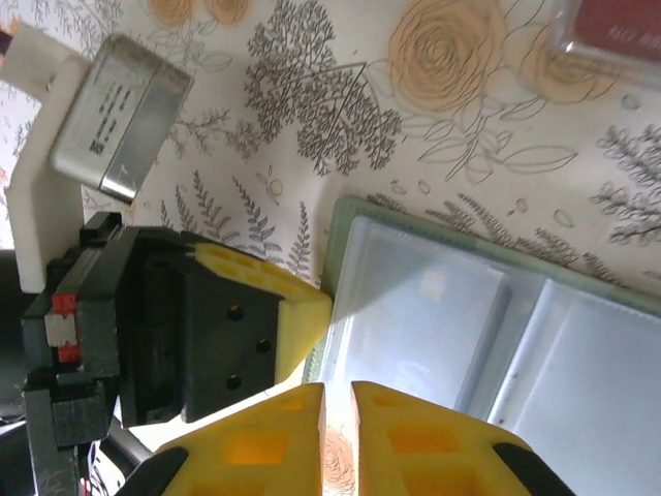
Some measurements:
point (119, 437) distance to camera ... 34.1 cm
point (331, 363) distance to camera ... 18.3 cm
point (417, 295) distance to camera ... 15.0 cm
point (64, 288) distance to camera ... 10.6 cm
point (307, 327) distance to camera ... 16.1 cm
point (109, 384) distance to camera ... 11.2 cm
